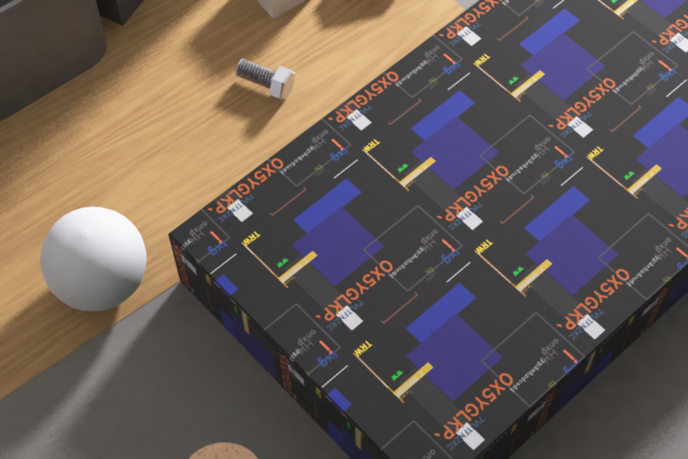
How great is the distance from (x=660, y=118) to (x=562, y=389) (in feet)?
0.55

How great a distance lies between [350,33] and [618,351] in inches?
10.59

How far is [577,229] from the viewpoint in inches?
27.21

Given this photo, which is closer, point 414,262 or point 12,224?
point 414,262

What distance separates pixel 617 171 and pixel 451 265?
109mm

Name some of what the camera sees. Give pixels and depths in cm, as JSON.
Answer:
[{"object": "ball", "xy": [93, 259], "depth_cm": 68.7}]

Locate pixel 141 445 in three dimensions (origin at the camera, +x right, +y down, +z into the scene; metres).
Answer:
(-0.107, 0.115, 0.691)

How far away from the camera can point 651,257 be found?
0.68m

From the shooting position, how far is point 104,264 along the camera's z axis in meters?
0.69

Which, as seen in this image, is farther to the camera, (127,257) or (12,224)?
(12,224)

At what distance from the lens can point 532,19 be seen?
76.3 centimetres

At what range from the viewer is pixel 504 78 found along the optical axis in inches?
29.18

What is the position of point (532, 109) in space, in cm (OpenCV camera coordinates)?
(10.6, -6.7, 73.0)

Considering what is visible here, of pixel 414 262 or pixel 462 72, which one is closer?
pixel 414 262

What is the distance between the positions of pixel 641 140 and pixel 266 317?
23.0 cm

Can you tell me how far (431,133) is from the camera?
0.72 metres

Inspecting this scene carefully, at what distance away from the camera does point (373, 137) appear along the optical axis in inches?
28.42

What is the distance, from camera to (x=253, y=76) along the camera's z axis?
79.6 centimetres
